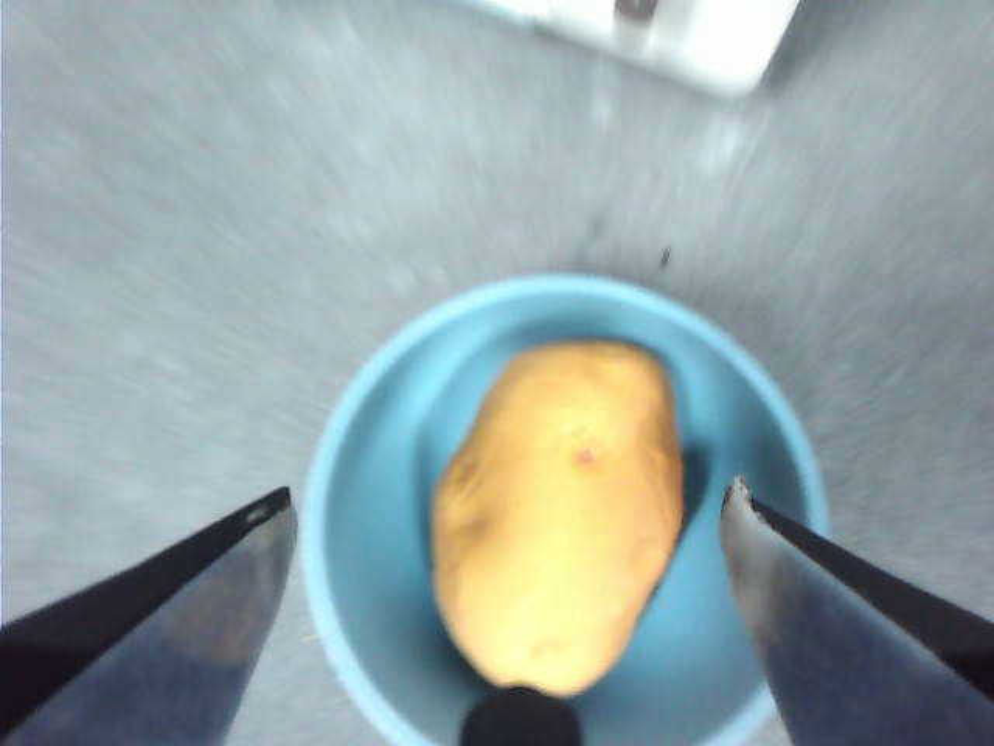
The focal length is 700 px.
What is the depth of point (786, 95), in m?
0.238
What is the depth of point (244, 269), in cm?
24.4
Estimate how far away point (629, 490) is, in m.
0.168
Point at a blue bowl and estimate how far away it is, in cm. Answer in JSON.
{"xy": [688, 684], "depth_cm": 18.1}
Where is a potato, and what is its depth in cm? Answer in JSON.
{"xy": [556, 516], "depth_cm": 16.6}
